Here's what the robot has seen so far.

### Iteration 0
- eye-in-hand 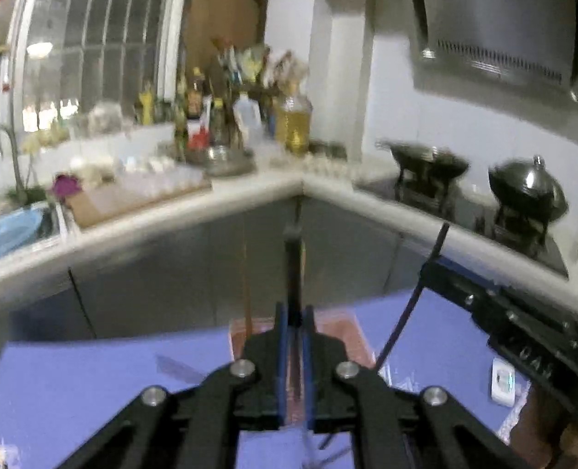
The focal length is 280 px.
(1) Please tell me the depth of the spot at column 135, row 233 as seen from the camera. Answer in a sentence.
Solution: The camera sees the spot at column 135, row 233 at a depth of 0.553m.
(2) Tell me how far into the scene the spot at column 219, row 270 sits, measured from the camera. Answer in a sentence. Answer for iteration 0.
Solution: The spot at column 219, row 270 appears at a camera distance of 0.800m.
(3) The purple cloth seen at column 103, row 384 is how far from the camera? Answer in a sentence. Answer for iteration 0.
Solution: The distance between the lens and the purple cloth seen at column 103, row 384 is 0.311m.

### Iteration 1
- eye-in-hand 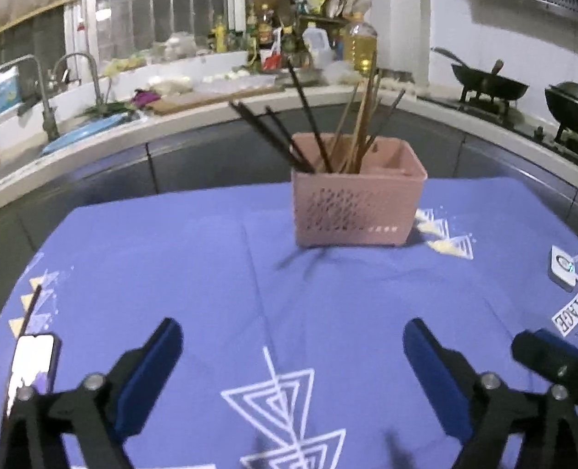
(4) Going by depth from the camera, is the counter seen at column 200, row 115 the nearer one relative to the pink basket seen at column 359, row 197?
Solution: No.
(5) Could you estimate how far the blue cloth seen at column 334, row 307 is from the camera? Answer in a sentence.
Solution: The distance between the camera and the blue cloth seen at column 334, row 307 comes out to 0.286m.
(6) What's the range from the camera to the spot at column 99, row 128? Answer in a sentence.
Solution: From where the picture was taken, the spot at column 99, row 128 is about 0.596m away.
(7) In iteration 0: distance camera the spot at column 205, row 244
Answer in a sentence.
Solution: The camera depth at the spot at column 205, row 244 is 0.730m.
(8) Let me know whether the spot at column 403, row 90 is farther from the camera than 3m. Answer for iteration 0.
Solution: No.
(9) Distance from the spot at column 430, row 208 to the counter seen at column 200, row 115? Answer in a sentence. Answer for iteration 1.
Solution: The vector from the counter seen at column 200, row 115 to the spot at column 430, row 208 has a length of 0.544m.
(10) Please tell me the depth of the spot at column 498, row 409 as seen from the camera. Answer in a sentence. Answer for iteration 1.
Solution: The spot at column 498, row 409 appears at a camera distance of 0.048m.
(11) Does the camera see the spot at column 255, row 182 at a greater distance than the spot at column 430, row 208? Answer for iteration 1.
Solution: Yes.
